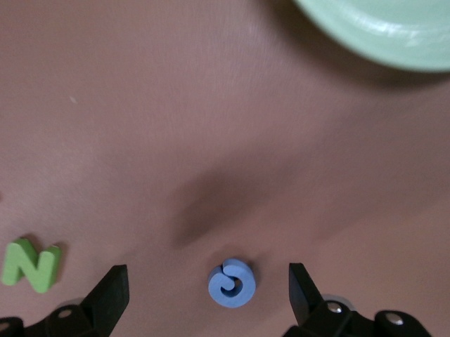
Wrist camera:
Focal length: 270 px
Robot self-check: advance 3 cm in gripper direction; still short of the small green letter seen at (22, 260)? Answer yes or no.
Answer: No
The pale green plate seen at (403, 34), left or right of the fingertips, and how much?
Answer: Maybe 112 mm right.
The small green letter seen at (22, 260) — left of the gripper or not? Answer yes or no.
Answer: Yes
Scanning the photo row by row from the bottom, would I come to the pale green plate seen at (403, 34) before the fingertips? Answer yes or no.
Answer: No.
